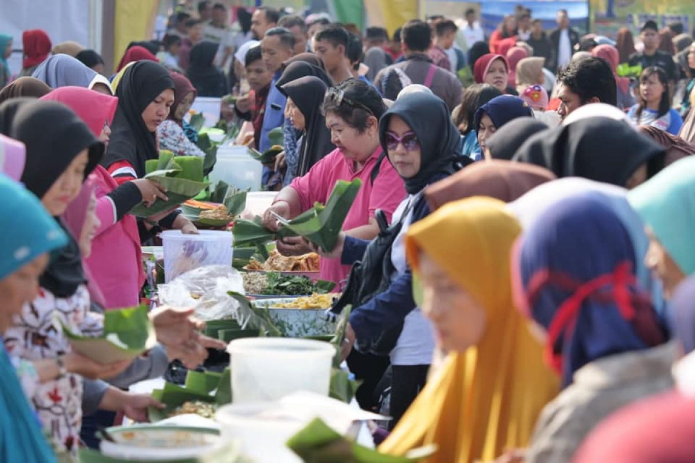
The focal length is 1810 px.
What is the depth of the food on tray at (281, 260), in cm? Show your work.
Edge pixels: (249, 261), (319, 263)
Real size ≈ 32.1 cm
Size in pixels = √((319 − 249)² + (263 − 261)²) = 70 px
Distance = focal length × real size ÷ size in pixels = 1810 × 32.1 ÷ 70 = 830.0 cm
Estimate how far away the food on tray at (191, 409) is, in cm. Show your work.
Edge pixels: (174, 410), (215, 412)
Real size ≈ 11.6 cm
Size in pixels = √((215 − 174)² + (412 − 410)²) = 41 px
Distance = focal length × real size ÷ size in pixels = 1810 × 11.6 ÷ 41 = 512.1 cm
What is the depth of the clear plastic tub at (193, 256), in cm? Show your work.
Edge pixels: (162, 256), (232, 256)
Real size ≈ 28.8 cm
Size in pixels = 232 − 162 = 70 px
Distance = focal length × real size ÷ size in pixels = 1810 × 28.8 ÷ 70 = 744.7 cm
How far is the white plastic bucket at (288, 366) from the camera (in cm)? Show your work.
Edge pixels: (230, 371), (332, 365)
Real size ≈ 25.4 cm
Size in pixels = √((332 − 230)² + (371 − 365)²) = 102 px
Distance = focal length × real size ÷ size in pixels = 1810 × 25.4 ÷ 102 = 450.7 cm
